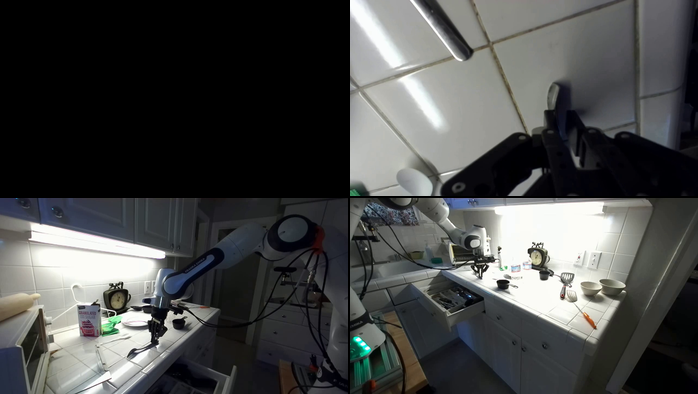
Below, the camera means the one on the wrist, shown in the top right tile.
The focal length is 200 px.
Between the spoon at pixel (451, 35) and the fork at pixel (552, 95), the nearer to the camera turns out to be the spoon.
The camera sees the point at (427, 147) at a depth of 19.4cm.
The camera is separated from the point at (367, 110) by 17.0cm.
In camera coordinates, the point at (651, 64) has a depth of 15.6cm.
From the lens, the point at (502, 116) is about 17.8cm away.
The point at (401, 11) has a depth from the camera of 13.1cm.
As far as I can tell, the point at (431, 161) is 20.4cm from the camera.
The point at (535, 20) appears at a camera distance of 13.7cm.
